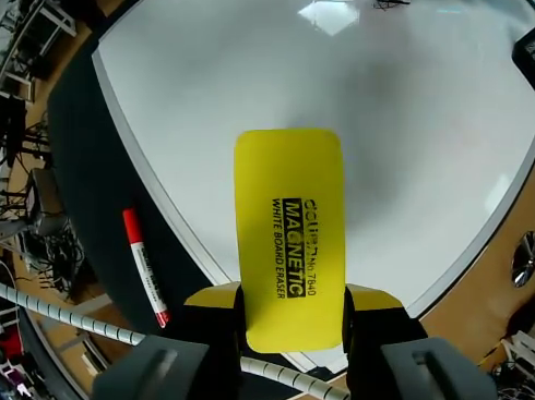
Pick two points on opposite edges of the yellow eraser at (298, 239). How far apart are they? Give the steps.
Real size: about 4.3 cm
Edge pixels: (238, 241), (344, 239)
Size in pixels = sqrt((344 - 238)^2 + (241 - 239)^2) = 106 px
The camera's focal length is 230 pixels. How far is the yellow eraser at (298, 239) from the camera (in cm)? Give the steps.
Distance = focal length * real size / size in pixels = 230 * 4.3 / 106 = 9.3 cm
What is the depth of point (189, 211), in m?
0.199
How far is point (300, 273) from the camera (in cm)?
8.8
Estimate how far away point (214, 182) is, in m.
0.198
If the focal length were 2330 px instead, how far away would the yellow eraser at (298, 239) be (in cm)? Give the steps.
Distance = focal length * real size / size in pixels = 2330 * 4.3 / 106 = 94.5 cm
